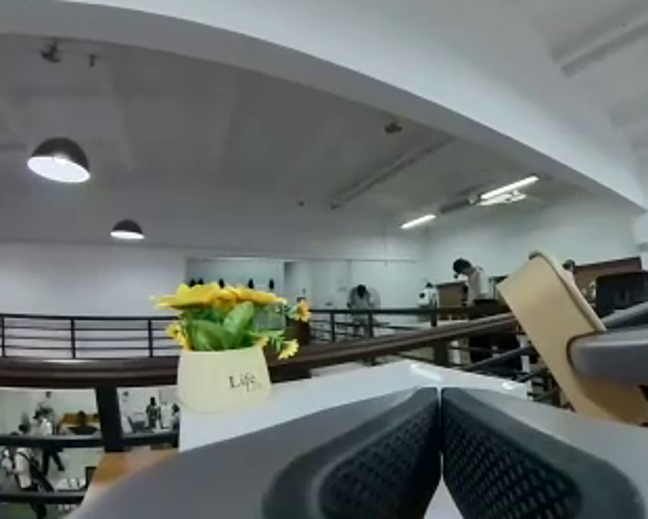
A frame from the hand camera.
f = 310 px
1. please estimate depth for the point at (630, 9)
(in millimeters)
approximately 1429 mm
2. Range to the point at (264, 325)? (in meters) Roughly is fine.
approximately 0.50 m
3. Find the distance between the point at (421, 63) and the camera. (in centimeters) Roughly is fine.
approximately 144 cm
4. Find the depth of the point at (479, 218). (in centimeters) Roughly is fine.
approximately 529 cm
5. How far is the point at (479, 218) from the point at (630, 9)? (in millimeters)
approximately 4193 mm
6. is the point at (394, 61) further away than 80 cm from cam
yes
